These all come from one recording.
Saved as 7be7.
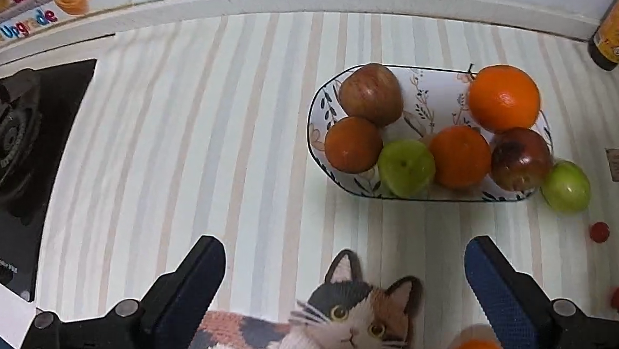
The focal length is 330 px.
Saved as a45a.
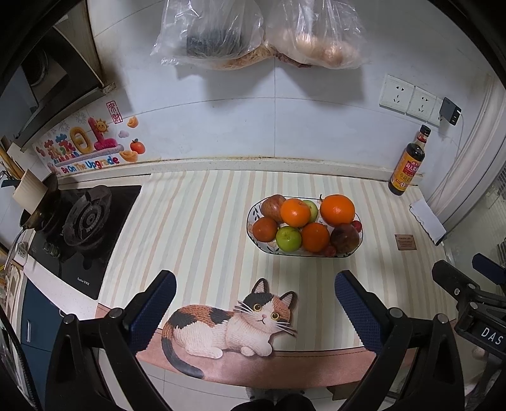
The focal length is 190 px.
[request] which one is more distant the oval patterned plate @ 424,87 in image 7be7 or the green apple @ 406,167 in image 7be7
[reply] I'd go with the oval patterned plate.
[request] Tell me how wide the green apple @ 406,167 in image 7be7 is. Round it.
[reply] 5cm or so.
